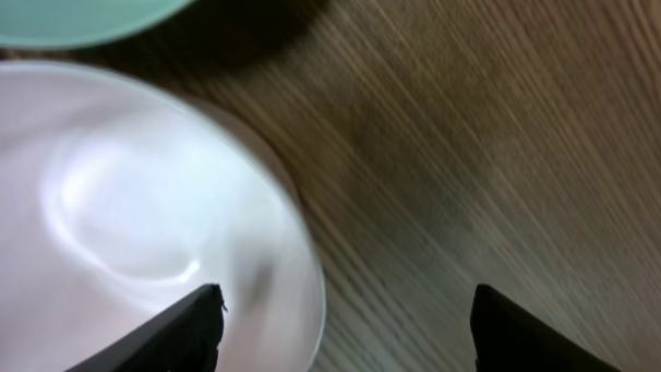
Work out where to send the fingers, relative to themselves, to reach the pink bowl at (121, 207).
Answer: Left 88 mm; up 1 mm; forward 47 mm
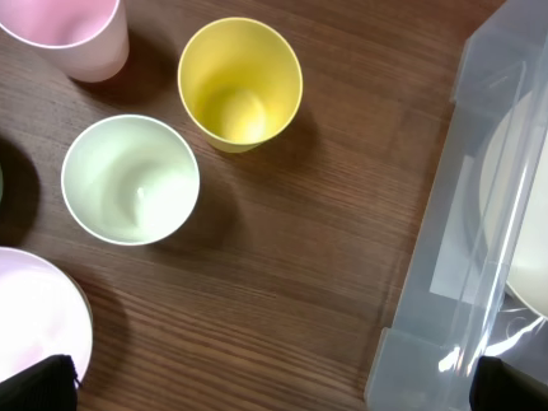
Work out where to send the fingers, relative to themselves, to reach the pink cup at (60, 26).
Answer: Left 165 mm; up 74 mm; forward 277 mm
